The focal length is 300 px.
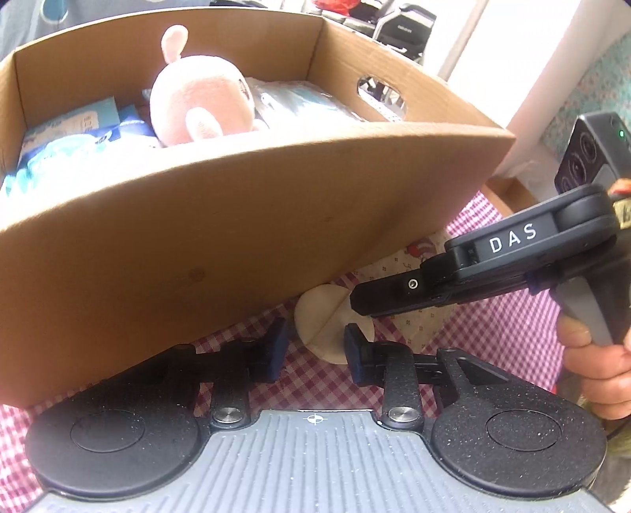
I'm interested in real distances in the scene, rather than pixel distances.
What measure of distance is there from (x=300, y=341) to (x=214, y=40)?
0.944 ft

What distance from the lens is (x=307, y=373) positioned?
14.9 cm

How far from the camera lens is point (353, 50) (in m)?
0.284

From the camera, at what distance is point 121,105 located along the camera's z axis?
0.213 meters

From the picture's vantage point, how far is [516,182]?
1021mm

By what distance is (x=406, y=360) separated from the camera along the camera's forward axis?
90 mm

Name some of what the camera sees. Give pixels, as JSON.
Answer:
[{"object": "tall cardboard box", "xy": [221, 220]}, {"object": "pink plush toy", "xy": [196, 98]}, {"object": "clear-wrapped pack", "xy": [299, 98]}]

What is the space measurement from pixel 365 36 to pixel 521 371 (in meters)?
0.376

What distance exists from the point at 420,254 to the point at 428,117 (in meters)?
0.148

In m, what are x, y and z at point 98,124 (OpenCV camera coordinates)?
(-0.174, -0.107, 0.168)

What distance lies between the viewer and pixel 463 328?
0.197 m

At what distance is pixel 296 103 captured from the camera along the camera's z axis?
265 millimetres

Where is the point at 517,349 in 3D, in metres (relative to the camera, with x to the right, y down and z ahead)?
(0.168, 0.076, 0.199)

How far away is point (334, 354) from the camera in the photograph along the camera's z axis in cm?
15.6

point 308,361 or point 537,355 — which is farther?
point 537,355

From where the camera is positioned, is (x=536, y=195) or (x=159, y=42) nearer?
(x=159, y=42)

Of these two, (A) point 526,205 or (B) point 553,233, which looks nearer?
(B) point 553,233

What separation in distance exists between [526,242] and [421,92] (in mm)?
223
